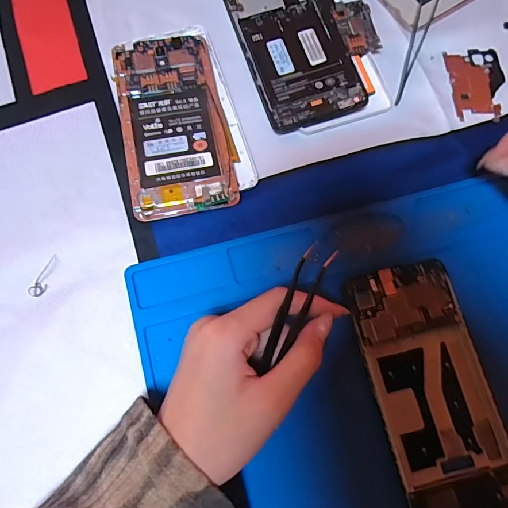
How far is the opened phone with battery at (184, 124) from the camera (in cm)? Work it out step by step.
Edge pixels: (164, 35), (198, 211)
True span ≈ 13.0 cm
Span in the image = √((198 - 164)² + (211 - 35)²) = 179 px
Focal length ≈ 410 px
Distance from the camera = focal length · true span / span in the image = 410 · 13.0 / 179 = 29.8 cm
